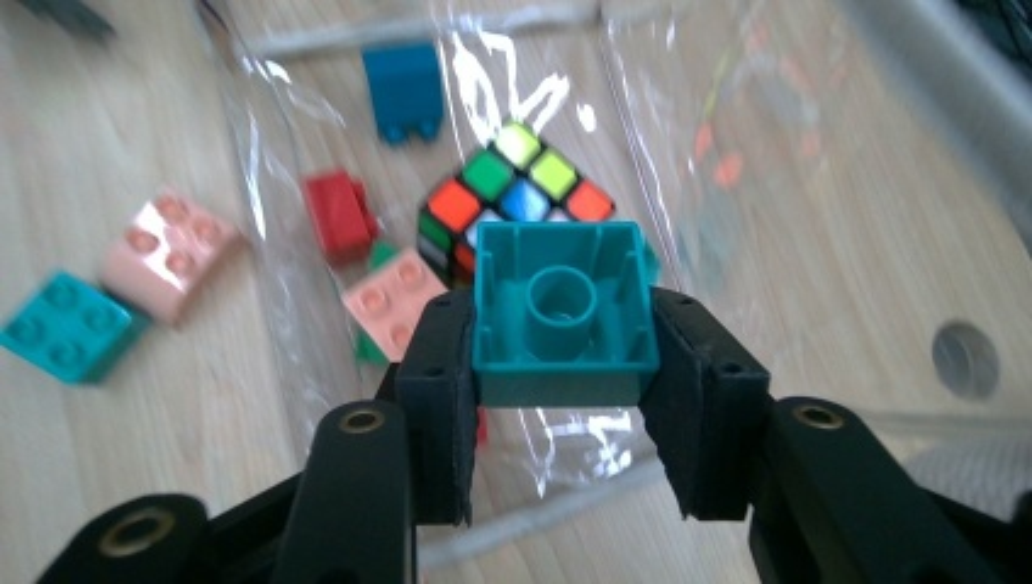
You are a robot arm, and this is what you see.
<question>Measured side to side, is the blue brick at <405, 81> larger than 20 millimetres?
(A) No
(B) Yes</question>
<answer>(B) Yes</answer>
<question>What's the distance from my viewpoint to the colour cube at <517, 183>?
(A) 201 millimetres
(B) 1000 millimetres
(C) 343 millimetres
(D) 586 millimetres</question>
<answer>(A) 201 millimetres</answer>
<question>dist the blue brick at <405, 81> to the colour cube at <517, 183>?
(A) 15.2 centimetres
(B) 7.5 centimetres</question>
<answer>(B) 7.5 centimetres</answer>
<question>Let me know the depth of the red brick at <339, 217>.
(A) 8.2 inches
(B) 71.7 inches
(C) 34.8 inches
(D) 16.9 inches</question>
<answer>(A) 8.2 inches</answer>
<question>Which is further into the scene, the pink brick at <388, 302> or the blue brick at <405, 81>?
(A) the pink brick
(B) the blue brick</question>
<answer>(B) the blue brick</answer>
